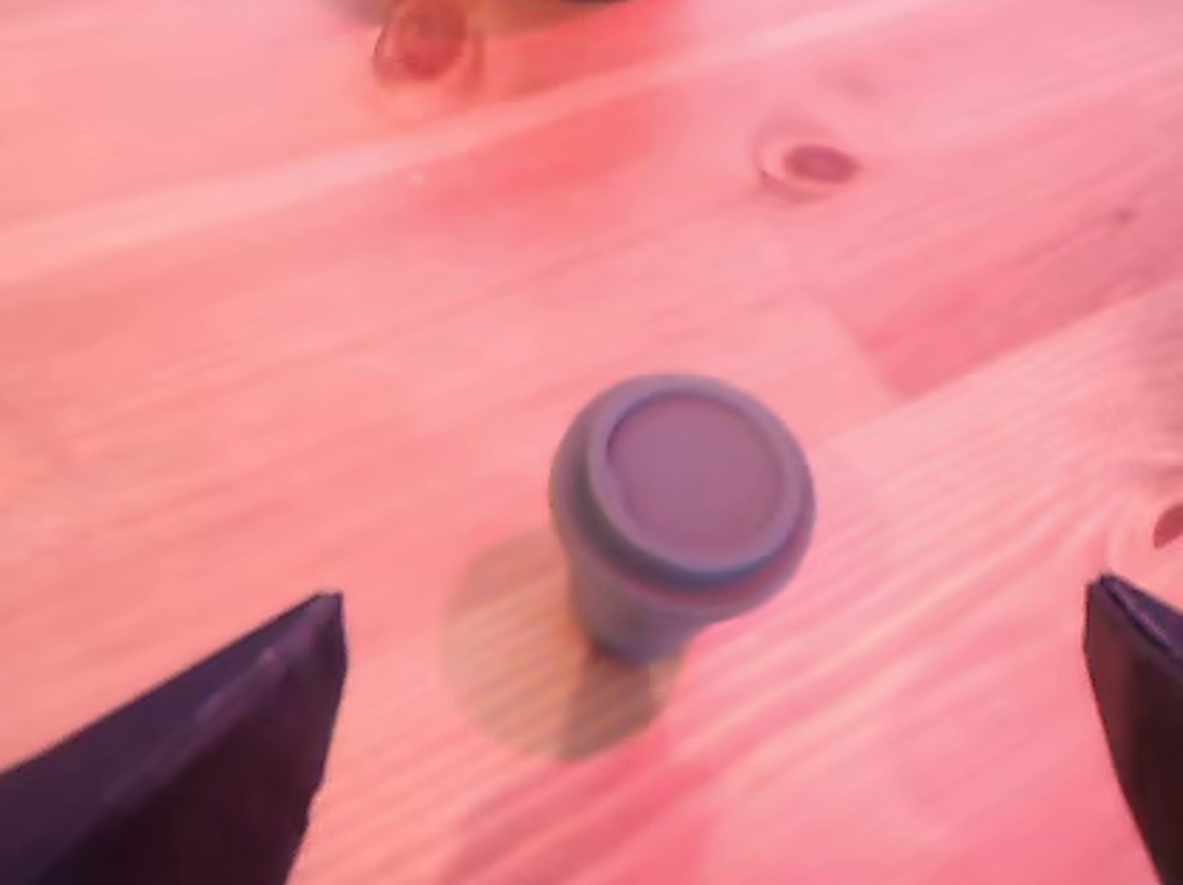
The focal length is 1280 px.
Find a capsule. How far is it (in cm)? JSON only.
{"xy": [679, 509], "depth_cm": 16.4}
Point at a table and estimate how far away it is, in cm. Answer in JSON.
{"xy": [86, 216], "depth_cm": 22.2}
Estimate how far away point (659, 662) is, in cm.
19.8
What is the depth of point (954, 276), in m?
0.26
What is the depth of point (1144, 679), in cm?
11.2
